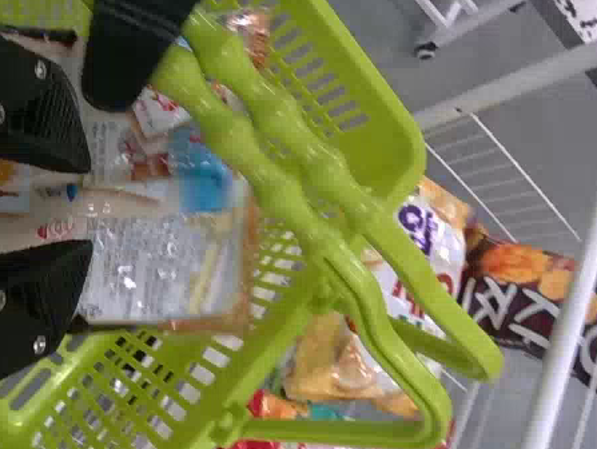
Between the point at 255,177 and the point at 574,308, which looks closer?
the point at 255,177

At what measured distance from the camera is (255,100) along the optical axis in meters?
0.124

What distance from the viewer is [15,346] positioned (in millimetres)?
134

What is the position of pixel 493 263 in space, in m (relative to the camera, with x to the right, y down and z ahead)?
(0.210, 0.042, 0.583)

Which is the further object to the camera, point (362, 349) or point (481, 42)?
point (481, 42)

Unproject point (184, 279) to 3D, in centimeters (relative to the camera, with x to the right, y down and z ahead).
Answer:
(-4.5, 2.2, 20.6)

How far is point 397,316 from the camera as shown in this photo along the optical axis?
0.486 m

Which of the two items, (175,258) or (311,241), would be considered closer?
(311,241)

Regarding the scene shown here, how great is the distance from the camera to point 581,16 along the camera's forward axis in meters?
2.132

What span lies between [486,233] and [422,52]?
1.135 m

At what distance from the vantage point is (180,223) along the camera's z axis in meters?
0.201

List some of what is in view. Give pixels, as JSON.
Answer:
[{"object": "basket", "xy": [371, 107]}]

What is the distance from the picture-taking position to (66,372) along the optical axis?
399mm

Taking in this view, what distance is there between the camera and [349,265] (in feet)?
0.441

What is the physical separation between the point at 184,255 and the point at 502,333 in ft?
1.446

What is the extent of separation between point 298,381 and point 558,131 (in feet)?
6.583

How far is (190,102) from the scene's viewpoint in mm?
114

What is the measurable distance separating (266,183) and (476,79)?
182.2 centimetres
